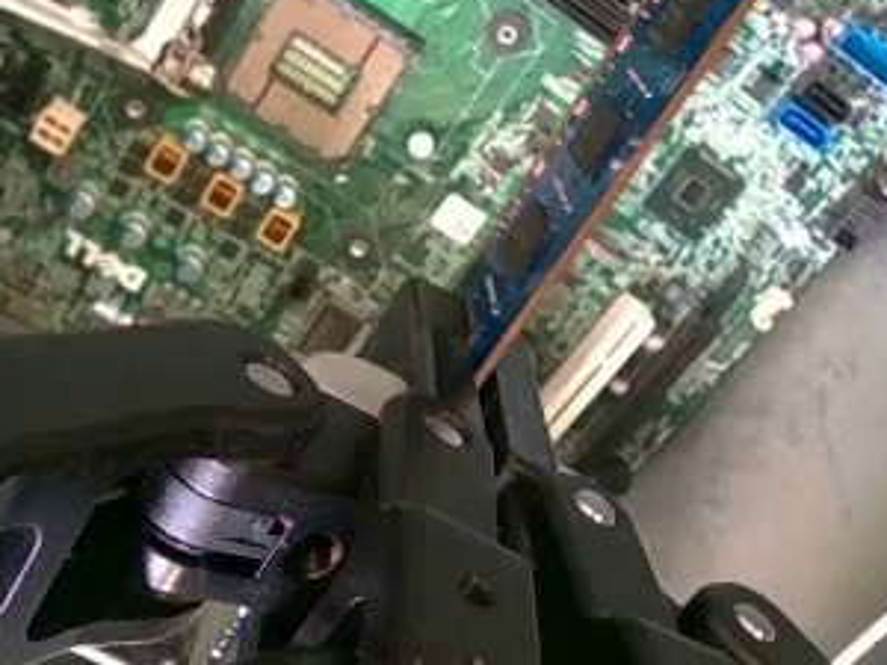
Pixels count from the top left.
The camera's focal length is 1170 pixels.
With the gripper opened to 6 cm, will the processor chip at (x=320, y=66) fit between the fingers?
Yes
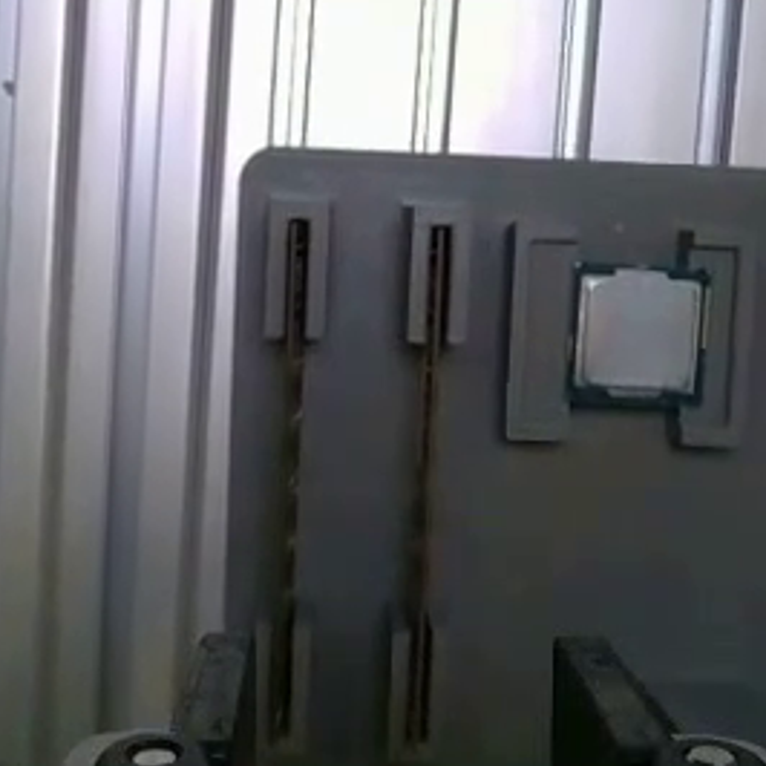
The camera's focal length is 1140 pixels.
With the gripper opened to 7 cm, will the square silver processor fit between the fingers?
Yes
